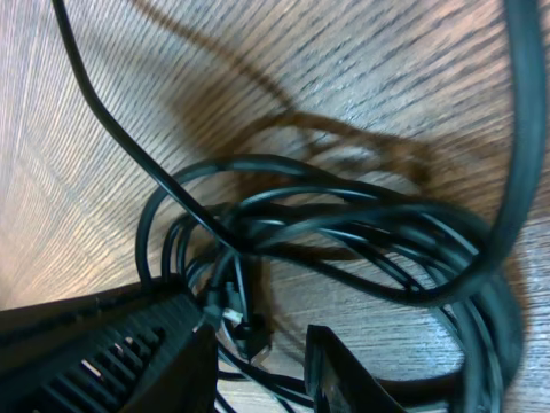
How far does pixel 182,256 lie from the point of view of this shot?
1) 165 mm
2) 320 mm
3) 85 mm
1) 165 mm

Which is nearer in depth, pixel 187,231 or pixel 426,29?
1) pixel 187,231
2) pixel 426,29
2) pixel 426,29

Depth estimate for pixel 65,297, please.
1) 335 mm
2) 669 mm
1) 335 mm

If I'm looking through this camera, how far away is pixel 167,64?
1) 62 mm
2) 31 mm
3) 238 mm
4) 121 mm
4) 121 mm

